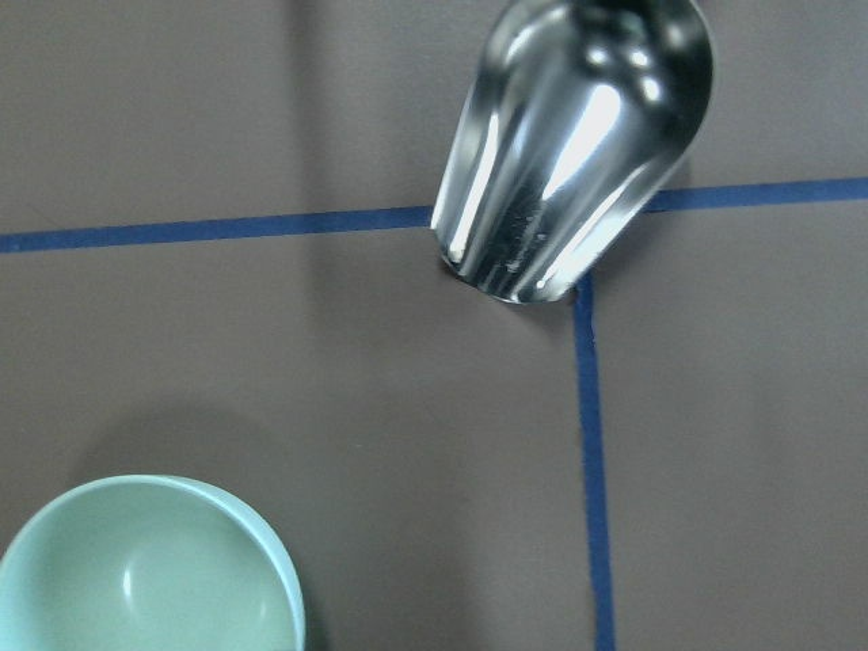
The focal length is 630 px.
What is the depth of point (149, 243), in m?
0.32
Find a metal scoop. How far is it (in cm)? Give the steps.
Position in the image: (586, 105)
Edges: (465, 104), (667, 174)
Apparent size = sqrt((667 - 465)^2 + (174 - 104)^2) = 214 px
Actual size ≈ 9.5 cm
Distance from the camera = focal length * actual size / apparent size = 630 * 9.5 / 214 = 28.0 cm
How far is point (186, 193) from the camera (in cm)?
31.9
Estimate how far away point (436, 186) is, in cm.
30.9
